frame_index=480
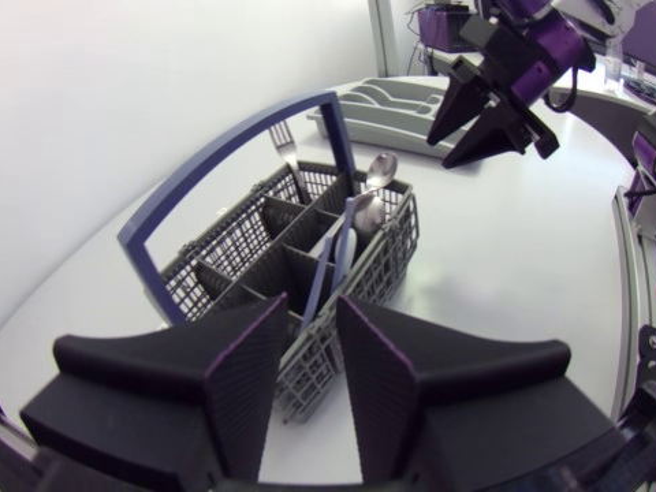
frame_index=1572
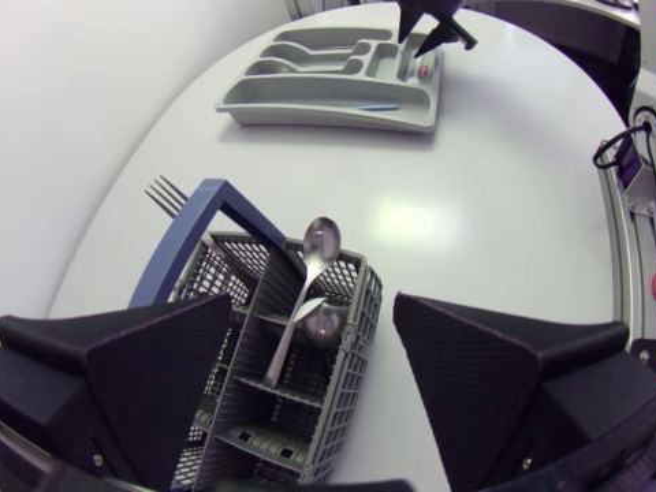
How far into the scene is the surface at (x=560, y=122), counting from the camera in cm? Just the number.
36
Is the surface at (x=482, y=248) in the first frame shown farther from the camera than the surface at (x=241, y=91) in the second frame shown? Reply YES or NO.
NO
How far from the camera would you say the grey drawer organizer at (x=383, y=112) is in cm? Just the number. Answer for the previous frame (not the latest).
59
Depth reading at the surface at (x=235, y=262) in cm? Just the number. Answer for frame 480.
32
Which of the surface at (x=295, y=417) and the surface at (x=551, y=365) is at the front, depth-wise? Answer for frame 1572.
surface at (x=551, y=365)
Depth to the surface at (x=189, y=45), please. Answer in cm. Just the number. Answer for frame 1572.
65
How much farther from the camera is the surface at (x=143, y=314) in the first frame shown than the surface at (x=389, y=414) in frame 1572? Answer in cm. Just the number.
10
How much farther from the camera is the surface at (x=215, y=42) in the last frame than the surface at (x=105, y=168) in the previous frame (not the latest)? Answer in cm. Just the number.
20
